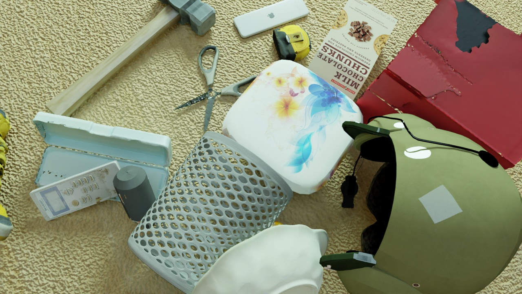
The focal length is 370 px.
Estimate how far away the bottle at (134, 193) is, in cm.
54.0
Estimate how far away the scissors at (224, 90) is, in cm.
65.5
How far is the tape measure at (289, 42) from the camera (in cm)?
68.6
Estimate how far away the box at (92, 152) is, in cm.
56.6
